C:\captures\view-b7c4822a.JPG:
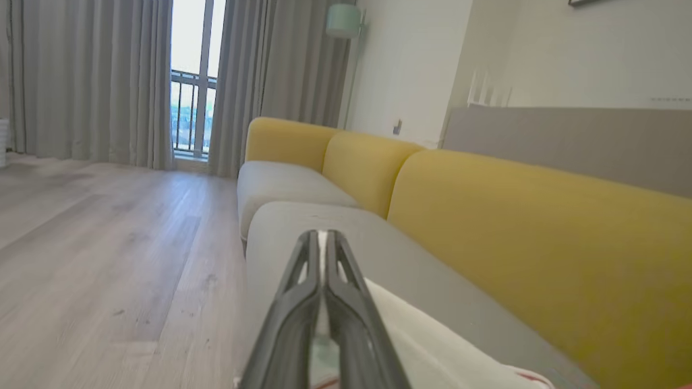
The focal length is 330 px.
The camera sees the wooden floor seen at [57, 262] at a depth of 1.19 m.
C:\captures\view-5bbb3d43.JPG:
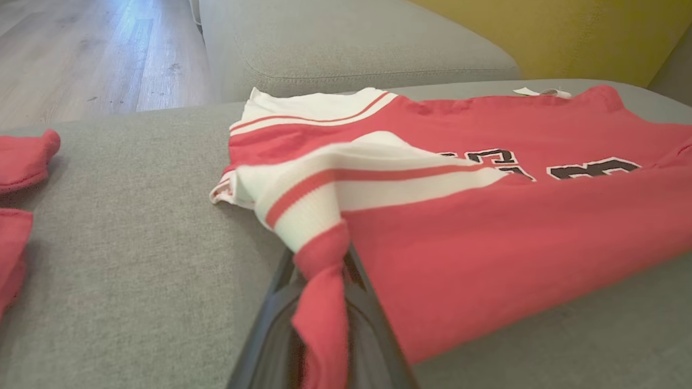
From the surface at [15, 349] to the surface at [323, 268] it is 0.14 m.
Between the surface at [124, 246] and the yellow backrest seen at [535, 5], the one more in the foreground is the surface at [124, 246].
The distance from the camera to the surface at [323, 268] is 0.08 m.
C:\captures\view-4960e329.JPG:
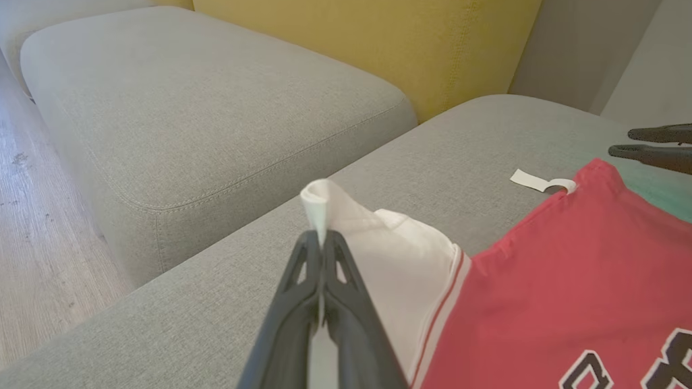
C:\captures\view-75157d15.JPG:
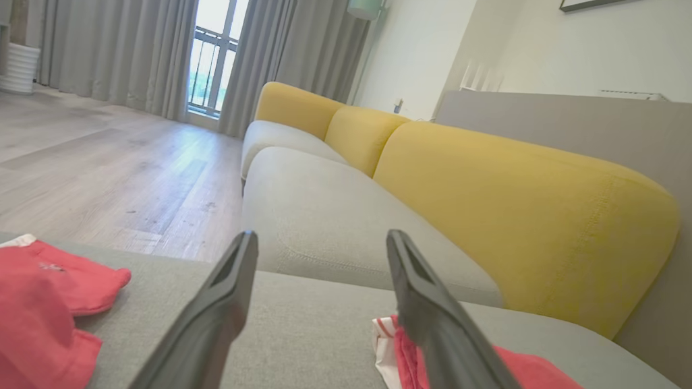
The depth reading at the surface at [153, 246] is 1.04 m.
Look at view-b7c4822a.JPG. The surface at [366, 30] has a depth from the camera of 3.09 m.
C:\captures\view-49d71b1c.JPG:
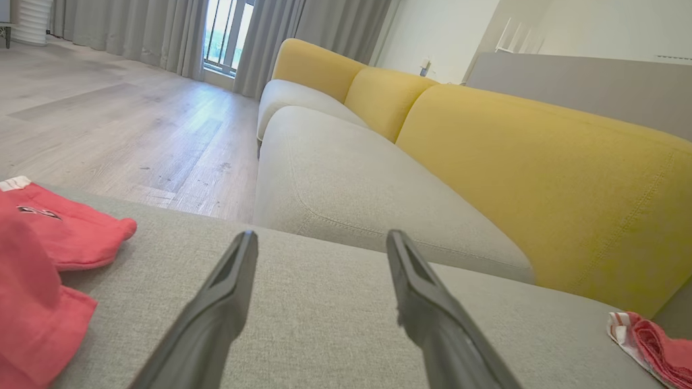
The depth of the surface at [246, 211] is 1.17 m.
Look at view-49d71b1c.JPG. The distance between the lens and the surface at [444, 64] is 2.11 m.
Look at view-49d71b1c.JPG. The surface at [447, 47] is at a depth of 2.12 m.
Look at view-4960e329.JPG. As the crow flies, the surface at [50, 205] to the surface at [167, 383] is 0.97 m.
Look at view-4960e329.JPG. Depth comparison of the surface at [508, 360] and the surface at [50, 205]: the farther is the surface at [50, 205].
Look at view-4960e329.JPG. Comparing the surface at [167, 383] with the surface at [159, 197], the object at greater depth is the surface at [159, 197].
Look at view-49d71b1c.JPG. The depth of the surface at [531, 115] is 0.96 m.
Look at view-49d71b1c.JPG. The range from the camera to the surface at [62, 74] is 1.89 m.
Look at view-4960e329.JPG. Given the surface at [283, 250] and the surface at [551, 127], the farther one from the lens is the surface at [551, 127].
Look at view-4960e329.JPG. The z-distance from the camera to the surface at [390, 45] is 0.71 m.
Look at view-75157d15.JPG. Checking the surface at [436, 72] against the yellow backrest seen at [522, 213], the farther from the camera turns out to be the surface at [436, 72].
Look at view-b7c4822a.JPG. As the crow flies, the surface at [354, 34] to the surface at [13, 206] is 2.74 m.
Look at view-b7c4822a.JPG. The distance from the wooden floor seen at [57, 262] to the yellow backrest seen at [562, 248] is 1.69 m.
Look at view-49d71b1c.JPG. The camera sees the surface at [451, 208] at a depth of 0.77 m.
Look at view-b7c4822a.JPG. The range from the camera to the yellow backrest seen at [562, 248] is 0.75 m.
